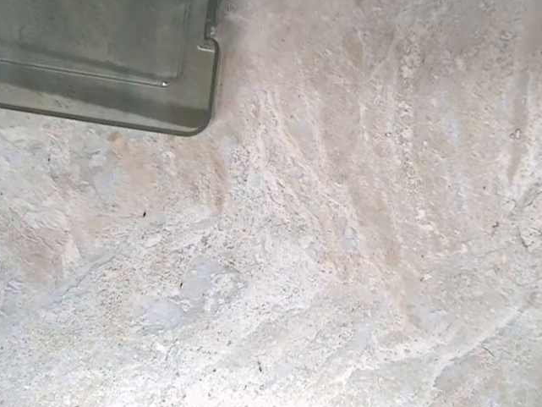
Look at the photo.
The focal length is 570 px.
1. Any idea how far the surface at 368,1 is from the surface at 271,126?
A) 6.7 centimeters
B) 10.3 centimeters
C) 4.4 centimeters
A) 6.7 centimeters
2. What depth does the camera see the surface at 368,1 at?
A) 24.3 centimeters
B) 8.2 centimeters
C) 14.1 centimeters
A) 24.3 centimeters
3. camera to the surface at 390,102 distance pls
A) 43.3 centimeters
B) 76.3 centimeters
C) 24.5 centimeters
C) 24.5 centimeters
4. please estimate depth for the surface at 163,200
A) 45.5 centimeters
B) 26.8 centimeters
C) 15.7 centimeters
B) 26.8 centimeters
5. Depth of the surface at 472,345 from the viewer?
A) 25.0 centimeters
B) 44.5 centimeters
A) 25.0 centimeters
6. depth from camera for the surface at 522,268
A) 8.8 centimeters
B) 14.6 centimeters
C) 24.2 centimeters
D) 5.3 centimeters
C) 24.2 centimeters
